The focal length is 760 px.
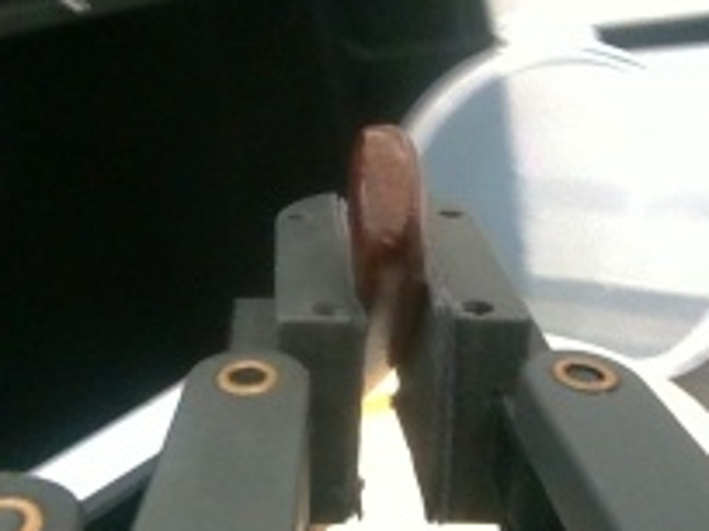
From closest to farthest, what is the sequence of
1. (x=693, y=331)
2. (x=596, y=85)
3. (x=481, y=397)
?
(x=481, y=397) < (x=693, y=331) < (x=596, y=85)

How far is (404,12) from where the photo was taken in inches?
58.59

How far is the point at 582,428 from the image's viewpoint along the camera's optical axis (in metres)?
0.066

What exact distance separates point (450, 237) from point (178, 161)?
1.341 meters

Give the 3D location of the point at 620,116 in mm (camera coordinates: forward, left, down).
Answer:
(286, -99, -56)

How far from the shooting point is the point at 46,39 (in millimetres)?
1165

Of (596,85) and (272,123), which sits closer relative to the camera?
(596,85)

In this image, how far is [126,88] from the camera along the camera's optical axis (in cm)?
128.1

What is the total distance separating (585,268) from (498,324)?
23.8 cm

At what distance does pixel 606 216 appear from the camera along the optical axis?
0.294 meters

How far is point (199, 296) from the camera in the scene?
145.8cm

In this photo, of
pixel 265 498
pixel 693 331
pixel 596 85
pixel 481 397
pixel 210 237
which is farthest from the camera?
pixel 210 237

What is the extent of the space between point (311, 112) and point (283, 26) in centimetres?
19.0

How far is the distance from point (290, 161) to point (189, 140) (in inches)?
9.75

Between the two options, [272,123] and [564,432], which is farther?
[272,123]

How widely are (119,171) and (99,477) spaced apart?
82.5cm

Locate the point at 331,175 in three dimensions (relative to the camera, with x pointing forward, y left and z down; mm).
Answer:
(1641, 52, -199)

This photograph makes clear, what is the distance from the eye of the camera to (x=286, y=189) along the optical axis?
1568mm

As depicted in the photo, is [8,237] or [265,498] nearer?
[265,498]

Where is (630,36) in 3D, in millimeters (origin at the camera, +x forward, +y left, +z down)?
(1166, -422, -354)

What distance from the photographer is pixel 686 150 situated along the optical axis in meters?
0.264

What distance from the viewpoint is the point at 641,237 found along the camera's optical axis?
0.929 ft
